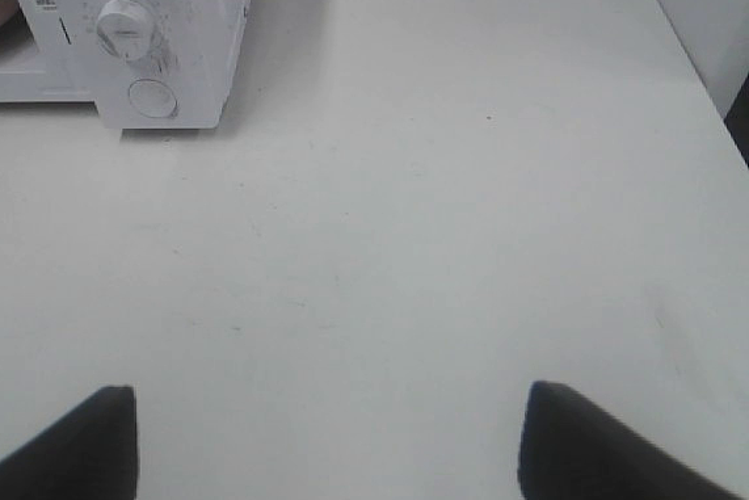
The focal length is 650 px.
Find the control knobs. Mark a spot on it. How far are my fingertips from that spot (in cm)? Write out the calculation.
Where the fingertips would meet: at (330, 430), depth ~ 12.0 cm
Control knobs: at (123, 26), depth ~ 43.8 cm
Ahead = object depth - fingertip depth = 43.8 - 12.0 = 31.8 cm
Right of the fingertips ~ -13.7 cm
Down from the fingertips ~ -18.6 cm
Total distance = sqrt(ahead**2 + right**2 + down**2) = sqrt(31.8**2 + (-13.7)**2 + (-18.6)**2) = 39.3 cm
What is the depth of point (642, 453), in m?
0.09
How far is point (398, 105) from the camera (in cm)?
55.8
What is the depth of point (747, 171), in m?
0.49
